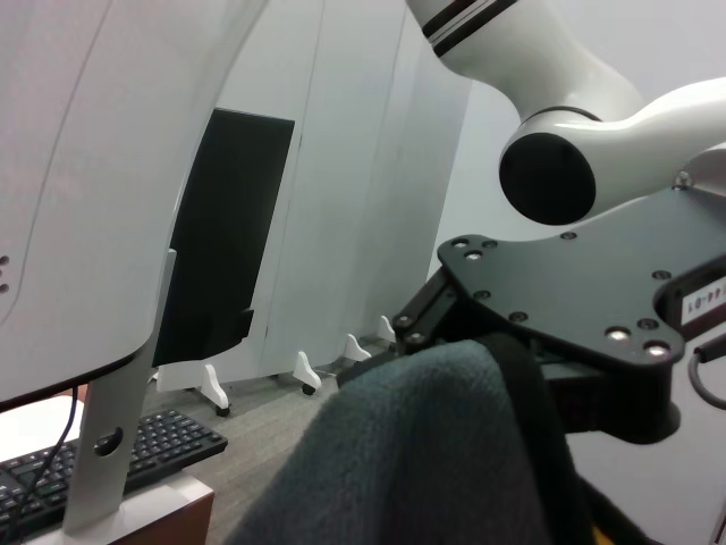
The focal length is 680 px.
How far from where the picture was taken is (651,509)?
703mm

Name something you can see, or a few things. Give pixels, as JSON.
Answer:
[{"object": "towel", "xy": [420, 454]}]

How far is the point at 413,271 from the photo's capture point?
3281 mm

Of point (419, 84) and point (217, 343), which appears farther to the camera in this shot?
point (419, 84)

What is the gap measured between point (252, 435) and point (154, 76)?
200.8 cm

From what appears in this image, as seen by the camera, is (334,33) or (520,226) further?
(334,33)

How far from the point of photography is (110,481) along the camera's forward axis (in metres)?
0.827

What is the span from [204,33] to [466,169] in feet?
1.808

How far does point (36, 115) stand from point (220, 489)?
1.777m

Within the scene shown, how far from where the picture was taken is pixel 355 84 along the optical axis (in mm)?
2438

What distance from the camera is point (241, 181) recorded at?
0.961 meters

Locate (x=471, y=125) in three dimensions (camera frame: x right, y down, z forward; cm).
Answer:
(11.6, -17.3, 79.6)

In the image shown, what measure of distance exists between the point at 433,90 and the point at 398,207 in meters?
0.512

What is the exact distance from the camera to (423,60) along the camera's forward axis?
2776 mm

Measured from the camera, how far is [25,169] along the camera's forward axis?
0.766 ft

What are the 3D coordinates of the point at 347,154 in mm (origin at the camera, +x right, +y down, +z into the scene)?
(-85, -442, 2530)

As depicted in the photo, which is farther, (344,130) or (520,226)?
(344,130)

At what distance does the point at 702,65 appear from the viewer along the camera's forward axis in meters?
0.643
